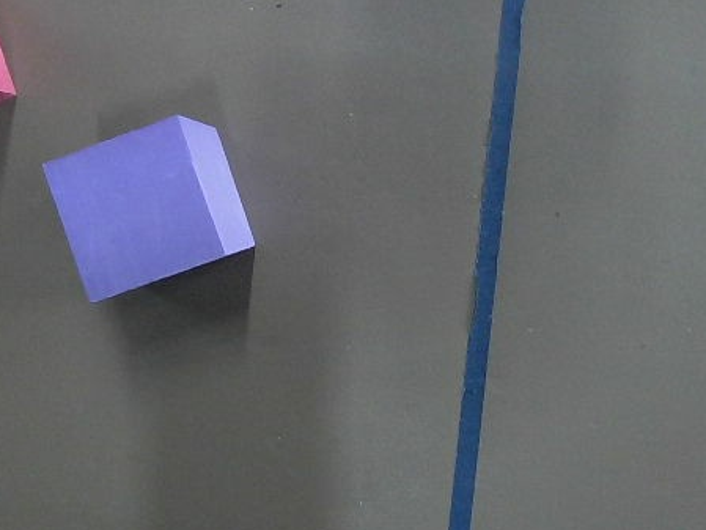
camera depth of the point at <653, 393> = 34.4 cm
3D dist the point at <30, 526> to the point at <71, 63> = 23.0 cm
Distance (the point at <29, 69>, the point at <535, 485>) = 31.5 cm
